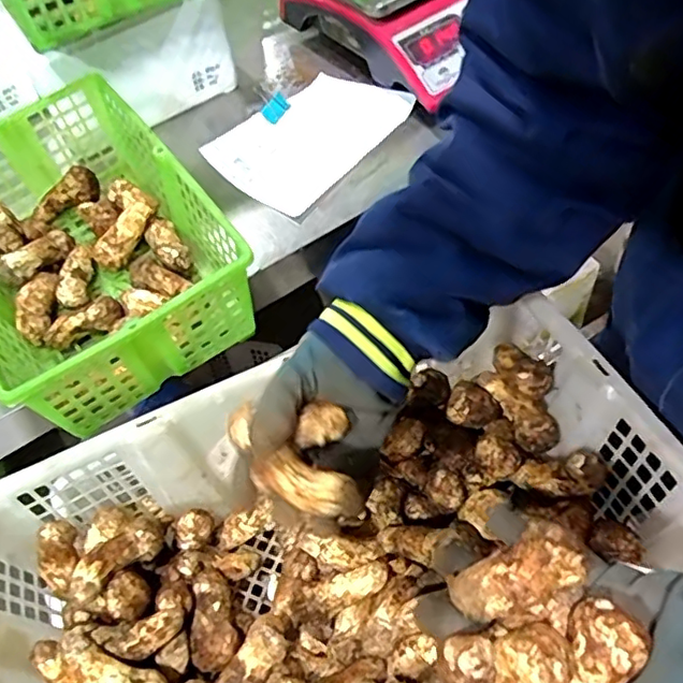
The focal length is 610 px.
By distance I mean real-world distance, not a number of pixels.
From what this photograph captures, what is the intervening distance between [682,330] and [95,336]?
47.4 cm

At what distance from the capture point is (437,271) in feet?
1.261

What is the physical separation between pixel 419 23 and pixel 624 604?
575 mm

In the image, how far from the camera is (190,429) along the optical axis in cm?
46.9

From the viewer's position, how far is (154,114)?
73.7 centimetres

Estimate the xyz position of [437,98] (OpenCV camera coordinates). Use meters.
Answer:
(0.095, -0.246, 0.645)

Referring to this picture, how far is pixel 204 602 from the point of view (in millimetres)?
470

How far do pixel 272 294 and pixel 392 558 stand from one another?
0.283 meters

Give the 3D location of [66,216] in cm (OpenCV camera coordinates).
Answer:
(-30.2, -13.5, 65.2)

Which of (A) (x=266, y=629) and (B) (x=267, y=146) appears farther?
(B) (x=267, y=146)

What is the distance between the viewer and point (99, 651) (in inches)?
15.50

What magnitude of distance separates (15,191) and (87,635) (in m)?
0.471

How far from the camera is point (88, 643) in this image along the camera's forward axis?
394mm

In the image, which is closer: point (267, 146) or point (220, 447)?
point (220, 447)

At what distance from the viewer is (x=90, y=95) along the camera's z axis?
0.626 meters

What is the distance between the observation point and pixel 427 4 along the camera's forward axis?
25.64 inches

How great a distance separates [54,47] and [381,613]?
62.0cm

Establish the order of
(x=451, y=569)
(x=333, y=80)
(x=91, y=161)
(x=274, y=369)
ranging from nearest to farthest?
(x=451, y=569) < (x=274, y=369) < (x=91, y=161) < (x=333, y=80)

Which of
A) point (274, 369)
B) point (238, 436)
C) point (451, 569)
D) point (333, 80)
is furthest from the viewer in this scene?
point (333, 80)

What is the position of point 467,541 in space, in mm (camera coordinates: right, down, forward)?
(93, 150, 453)

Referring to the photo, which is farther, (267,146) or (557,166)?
(267,146)

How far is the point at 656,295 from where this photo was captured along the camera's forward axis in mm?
416

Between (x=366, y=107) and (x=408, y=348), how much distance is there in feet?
1.359
